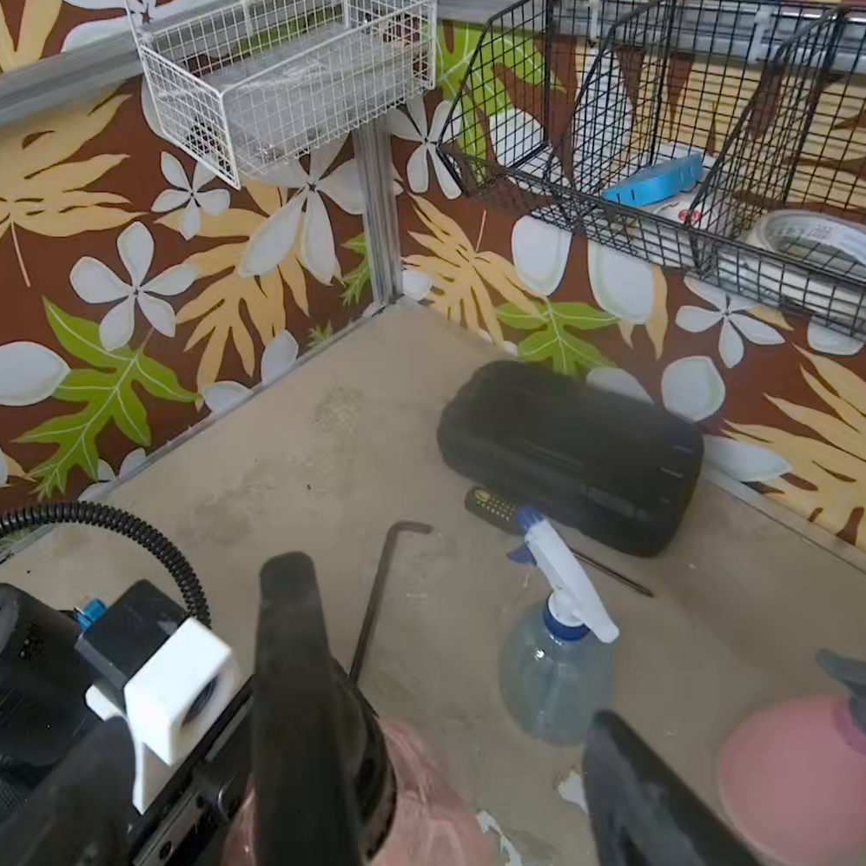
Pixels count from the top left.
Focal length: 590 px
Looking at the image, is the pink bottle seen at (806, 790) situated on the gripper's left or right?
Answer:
For the pink bottle seen at (806, 790), it's right.
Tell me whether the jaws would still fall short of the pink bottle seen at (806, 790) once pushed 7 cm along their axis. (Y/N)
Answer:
Y.
